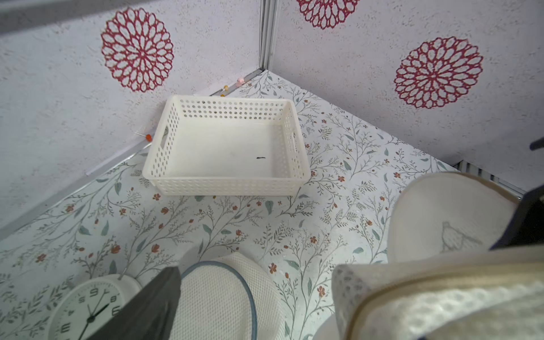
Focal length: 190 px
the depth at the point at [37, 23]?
Approximately 30.3 cm
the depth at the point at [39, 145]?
Approximately 38.0 cm
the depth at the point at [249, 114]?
Approximately 56.8 cm
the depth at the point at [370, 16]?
Approximately 51.4 cm
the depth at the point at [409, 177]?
Approximately 51.1 cm
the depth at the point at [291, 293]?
Approximately 34.8 cm
